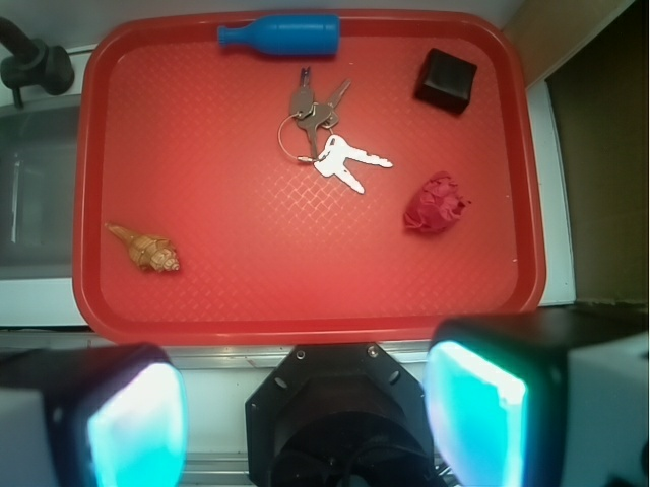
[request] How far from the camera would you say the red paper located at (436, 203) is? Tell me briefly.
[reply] That's 294 mm.
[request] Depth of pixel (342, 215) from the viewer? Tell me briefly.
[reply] 309 mm, roughly.
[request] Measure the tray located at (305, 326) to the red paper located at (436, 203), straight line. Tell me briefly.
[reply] About 158 mm.
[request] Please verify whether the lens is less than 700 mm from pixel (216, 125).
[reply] yes
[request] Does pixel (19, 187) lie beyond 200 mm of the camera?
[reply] yes
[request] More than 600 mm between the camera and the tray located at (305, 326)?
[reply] no
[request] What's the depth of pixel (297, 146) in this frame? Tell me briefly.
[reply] The depth is 314 mm.
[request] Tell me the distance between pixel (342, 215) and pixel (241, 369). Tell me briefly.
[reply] roughly 168 mm
